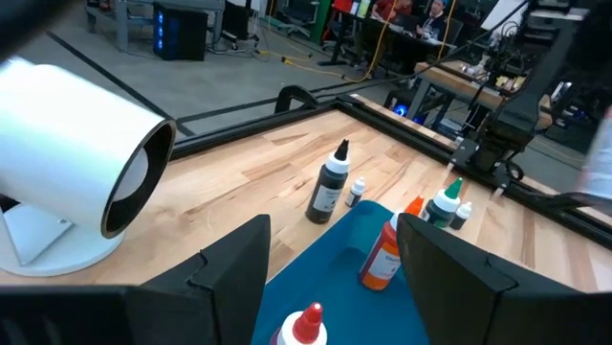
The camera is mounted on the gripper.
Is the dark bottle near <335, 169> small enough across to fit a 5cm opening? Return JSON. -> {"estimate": true}
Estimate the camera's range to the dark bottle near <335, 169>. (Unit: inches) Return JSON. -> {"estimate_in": 15}
